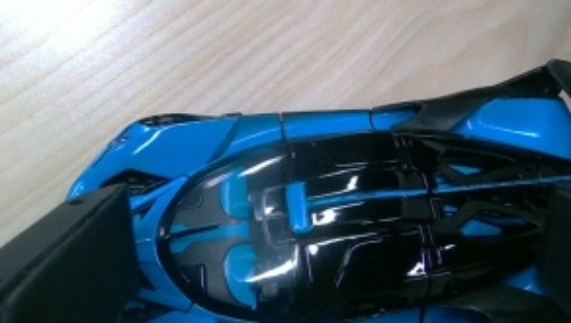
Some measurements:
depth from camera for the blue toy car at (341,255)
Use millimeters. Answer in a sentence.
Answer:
The blue toy car at (341,255) is at a depth of 84 mm.
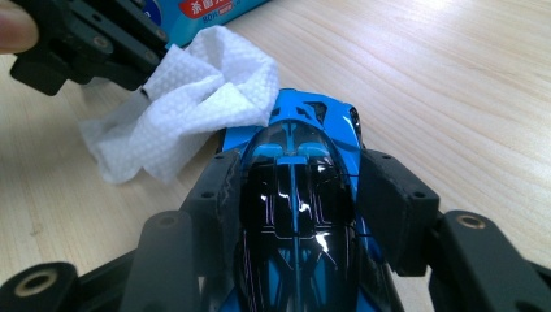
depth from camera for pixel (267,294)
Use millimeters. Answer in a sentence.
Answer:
Pixel (267,294) is at a depth of 84 mm.
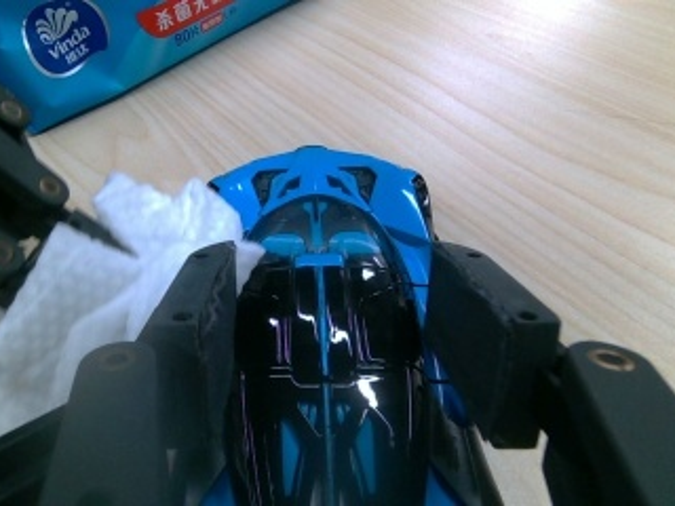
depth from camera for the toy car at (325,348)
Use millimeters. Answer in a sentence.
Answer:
The toy car at (325,348) is at a depth of 83 mm.
